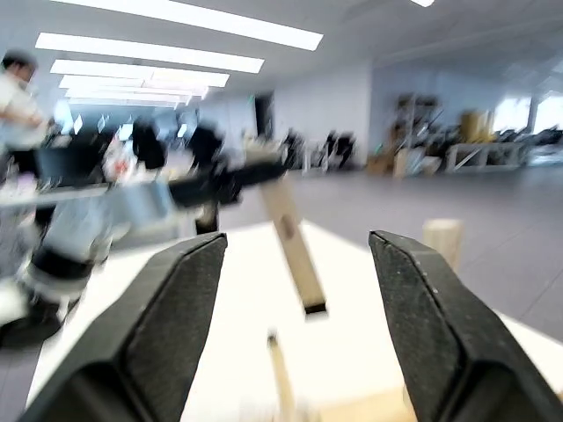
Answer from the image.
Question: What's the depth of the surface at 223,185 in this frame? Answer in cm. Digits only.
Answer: 27.4

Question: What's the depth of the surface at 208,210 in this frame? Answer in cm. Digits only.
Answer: 28.7

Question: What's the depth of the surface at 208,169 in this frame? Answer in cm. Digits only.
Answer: 27.4

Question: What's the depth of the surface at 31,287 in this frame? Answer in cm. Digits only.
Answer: 27.5

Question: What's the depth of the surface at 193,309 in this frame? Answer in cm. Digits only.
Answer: 7.5

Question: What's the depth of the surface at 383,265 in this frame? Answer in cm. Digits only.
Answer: 8.6

